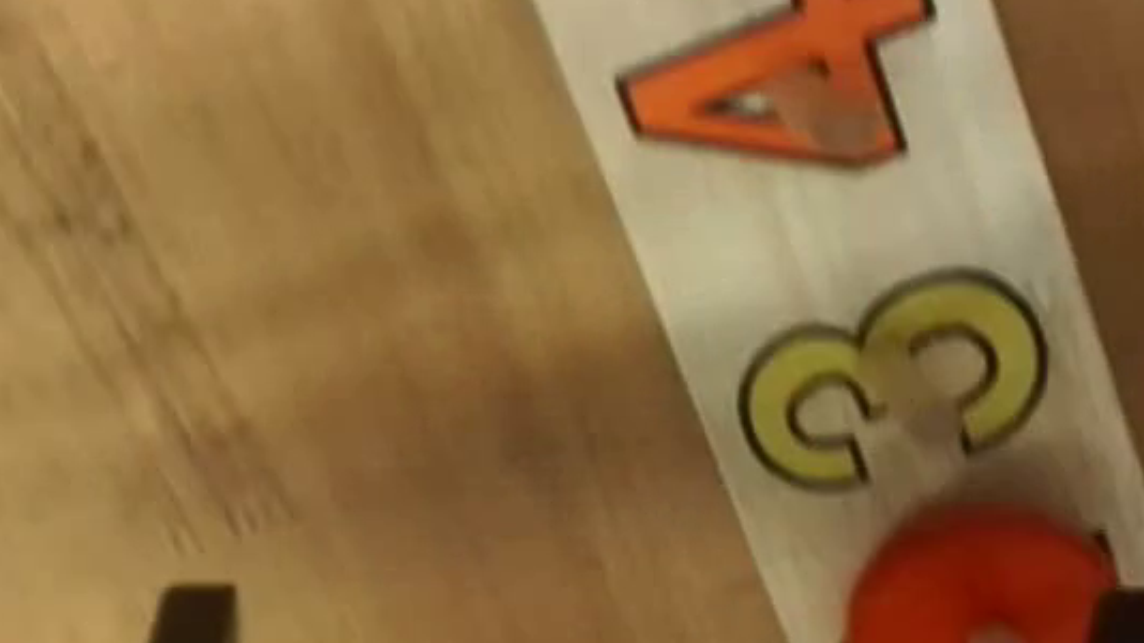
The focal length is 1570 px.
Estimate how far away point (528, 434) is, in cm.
23.9
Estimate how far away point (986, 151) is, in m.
0.216
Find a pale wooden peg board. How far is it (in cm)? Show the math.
Pixel: (776, 241)
Edges: (674, 346), (1052, 195)
Apparent size = sqrt((1052 - 674)^2 + (346 - 195)^2) = 407 px
Real size: about 5.5 cm
Distance from the camera = focal length * real size / apparent size = 1570 * 5.5 / 407 = 21.2 cm
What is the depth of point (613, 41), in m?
0.217
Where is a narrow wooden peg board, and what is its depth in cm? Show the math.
Pixel: (776, 43)
Edges: (673, 346), (1052, 196)
Apparent size = sqrt((1052 - 673)^2 + (346 - 196)^2) = 408 px
Real size: about 5.5 cm
Distance from the camera = focal length * real size / apparent size = 1570 * 5.5 / 408 = 21.2 cm
